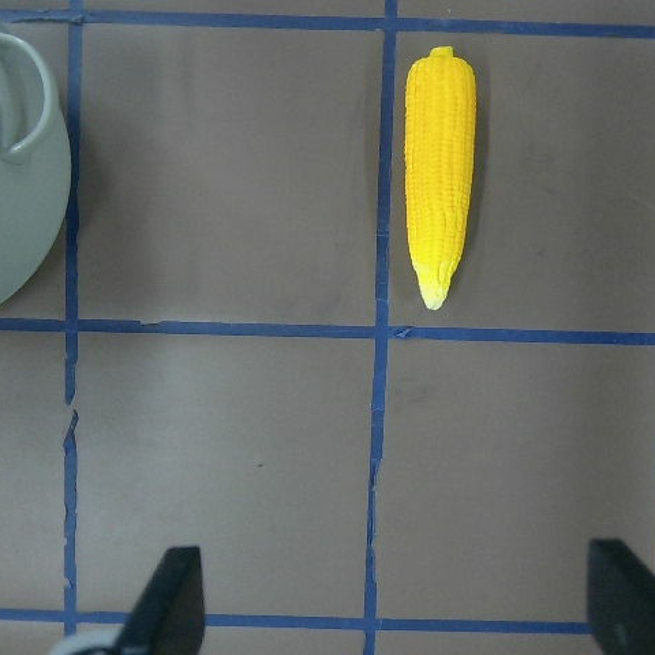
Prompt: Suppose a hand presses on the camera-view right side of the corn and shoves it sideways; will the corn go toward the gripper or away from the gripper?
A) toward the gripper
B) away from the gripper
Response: A)

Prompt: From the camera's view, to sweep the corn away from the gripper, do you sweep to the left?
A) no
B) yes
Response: A)

